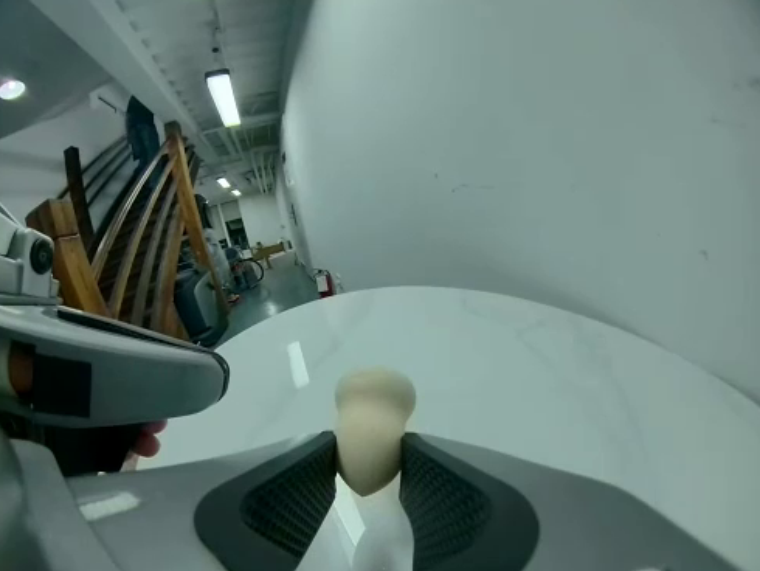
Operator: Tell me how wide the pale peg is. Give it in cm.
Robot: 3.1cm
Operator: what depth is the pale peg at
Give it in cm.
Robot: 9.9cm
